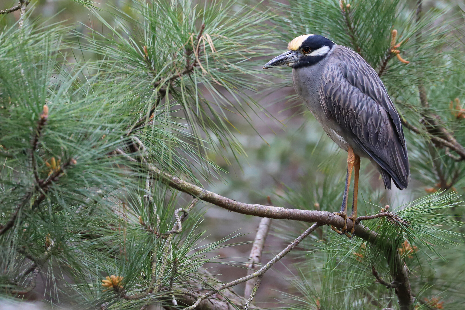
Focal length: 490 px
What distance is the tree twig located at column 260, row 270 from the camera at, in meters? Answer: 0.922 metres
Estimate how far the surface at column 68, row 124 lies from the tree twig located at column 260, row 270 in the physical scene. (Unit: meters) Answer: 0.436 metres
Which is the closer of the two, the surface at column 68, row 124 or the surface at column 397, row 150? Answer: the surface at column 68, row 124
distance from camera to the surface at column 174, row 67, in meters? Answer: 0.865 metres
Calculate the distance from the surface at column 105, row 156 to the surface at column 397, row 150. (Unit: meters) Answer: 0.824 metres
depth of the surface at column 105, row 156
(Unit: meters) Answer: 0.757 metres
